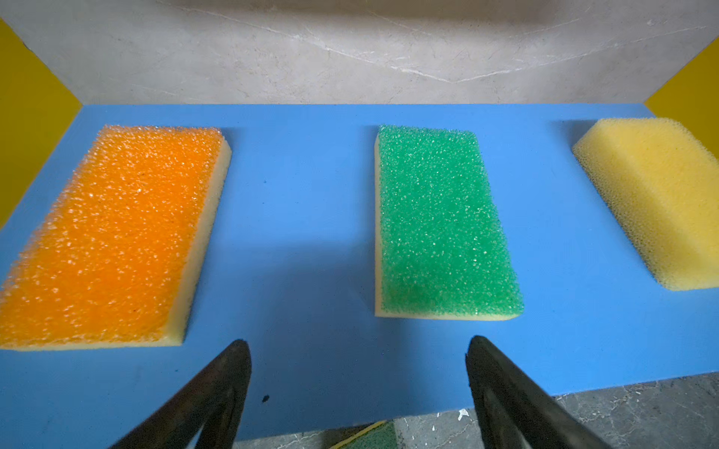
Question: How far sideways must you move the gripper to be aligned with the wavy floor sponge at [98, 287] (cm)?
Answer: 11.5 cm left

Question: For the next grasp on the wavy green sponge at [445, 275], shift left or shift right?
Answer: Right

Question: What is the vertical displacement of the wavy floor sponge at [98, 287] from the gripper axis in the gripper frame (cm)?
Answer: 1.1 cm up

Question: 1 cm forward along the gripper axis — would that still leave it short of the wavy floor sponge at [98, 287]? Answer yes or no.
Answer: Yes

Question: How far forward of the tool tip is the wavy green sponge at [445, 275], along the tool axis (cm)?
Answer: Approx. 3.5 cm

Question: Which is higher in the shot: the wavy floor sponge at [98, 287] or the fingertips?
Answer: The wavy floor sponge at [98, 287]

